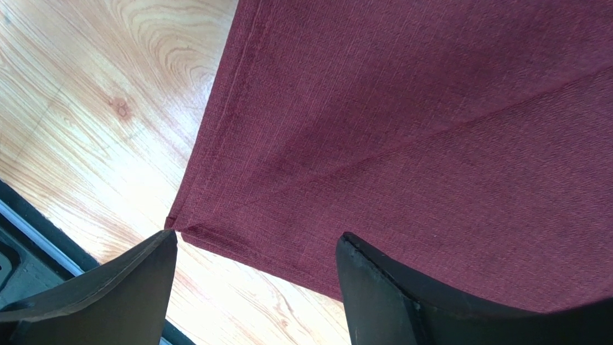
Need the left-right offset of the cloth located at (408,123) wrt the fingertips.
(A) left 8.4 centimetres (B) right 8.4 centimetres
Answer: B
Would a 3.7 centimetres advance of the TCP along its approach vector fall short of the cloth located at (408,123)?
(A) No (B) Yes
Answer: B
